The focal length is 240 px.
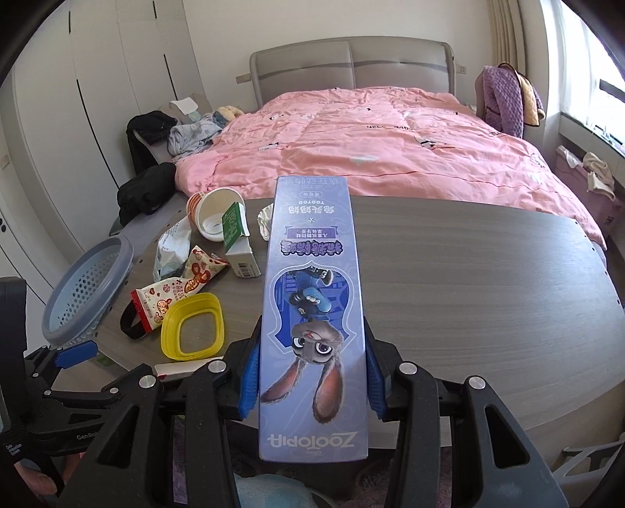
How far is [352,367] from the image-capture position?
0.287ft

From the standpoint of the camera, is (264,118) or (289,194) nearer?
(289,194)

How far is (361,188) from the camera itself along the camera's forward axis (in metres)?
0.519

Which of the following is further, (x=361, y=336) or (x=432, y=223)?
(x=432, y=223)

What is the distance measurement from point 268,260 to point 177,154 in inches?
70.35

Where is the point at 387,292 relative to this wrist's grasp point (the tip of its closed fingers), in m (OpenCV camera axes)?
(0.069, -0.007, 0.089)

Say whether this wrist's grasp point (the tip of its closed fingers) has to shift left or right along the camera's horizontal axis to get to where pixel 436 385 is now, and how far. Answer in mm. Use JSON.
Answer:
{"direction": "right", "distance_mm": 39}

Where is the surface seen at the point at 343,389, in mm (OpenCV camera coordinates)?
(12, 49, 83)

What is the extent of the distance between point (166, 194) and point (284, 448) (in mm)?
955

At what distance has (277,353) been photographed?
0.091 meters

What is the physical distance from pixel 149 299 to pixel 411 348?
0.263m

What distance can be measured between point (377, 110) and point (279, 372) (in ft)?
4.693

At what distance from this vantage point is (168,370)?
17.5 cm

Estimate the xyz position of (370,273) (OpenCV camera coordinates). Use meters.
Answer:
(0.058, 0.012, 0.238)

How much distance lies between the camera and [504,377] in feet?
0.443

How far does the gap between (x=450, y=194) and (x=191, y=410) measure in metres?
0.556

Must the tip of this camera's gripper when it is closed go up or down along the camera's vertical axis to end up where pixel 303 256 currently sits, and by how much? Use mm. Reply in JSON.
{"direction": "up", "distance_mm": 39}

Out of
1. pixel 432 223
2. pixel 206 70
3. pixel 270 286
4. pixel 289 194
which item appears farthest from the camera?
pixel 206 70

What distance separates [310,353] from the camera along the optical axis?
9.1cm

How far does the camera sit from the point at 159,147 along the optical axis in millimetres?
1302

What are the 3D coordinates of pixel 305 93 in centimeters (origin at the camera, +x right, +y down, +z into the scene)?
(-6.7, -142.2, 166.5)

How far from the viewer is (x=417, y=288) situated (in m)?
0.216

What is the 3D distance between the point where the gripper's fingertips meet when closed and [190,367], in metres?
0.132

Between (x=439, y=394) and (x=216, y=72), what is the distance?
9.602ft

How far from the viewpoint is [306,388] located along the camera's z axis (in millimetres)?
84

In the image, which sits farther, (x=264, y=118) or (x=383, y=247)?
(x=264, y=118)

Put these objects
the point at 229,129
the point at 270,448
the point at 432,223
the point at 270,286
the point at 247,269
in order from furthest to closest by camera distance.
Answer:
the point at 229,129 > the point at 432,223 > the point at 247,269 > the point at 270,286 > the point at 270,448
